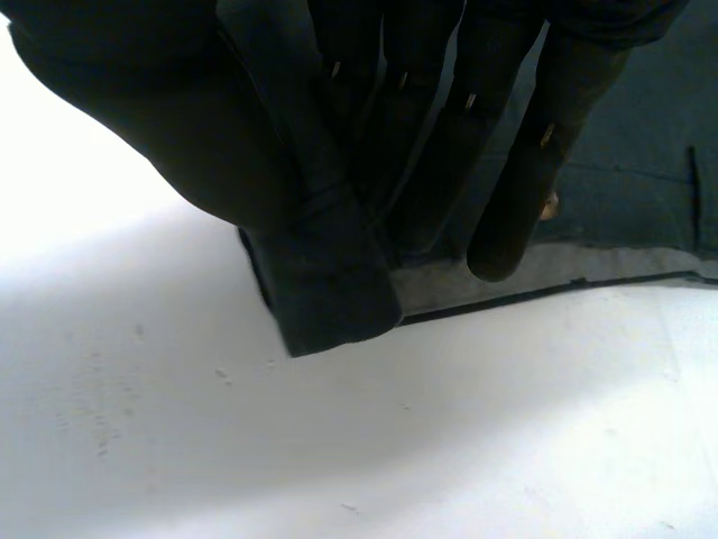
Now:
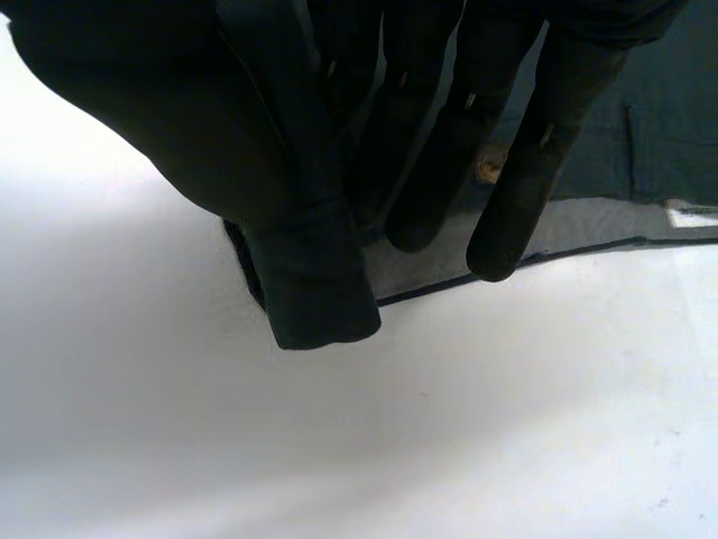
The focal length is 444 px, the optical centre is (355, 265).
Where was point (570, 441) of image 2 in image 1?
out of view
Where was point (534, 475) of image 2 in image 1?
out of view
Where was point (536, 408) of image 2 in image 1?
[497, 511]
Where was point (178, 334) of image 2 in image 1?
[37, 456]
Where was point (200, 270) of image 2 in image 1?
[69, 371]
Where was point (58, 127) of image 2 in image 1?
out of view
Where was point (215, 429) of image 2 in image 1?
out of view
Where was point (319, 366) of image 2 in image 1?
[220, 483]
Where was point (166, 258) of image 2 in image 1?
[26, 360]
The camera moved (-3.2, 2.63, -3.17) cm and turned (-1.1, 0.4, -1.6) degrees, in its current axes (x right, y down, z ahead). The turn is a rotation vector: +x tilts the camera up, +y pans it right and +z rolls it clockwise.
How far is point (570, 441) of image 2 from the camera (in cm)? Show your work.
In image 1: out of view, so can't triangulate
Depth ≈ 19.9 cm
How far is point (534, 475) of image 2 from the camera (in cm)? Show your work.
In image 1: out of view, so can't triangulate
Depth ≈ 19.0 cm
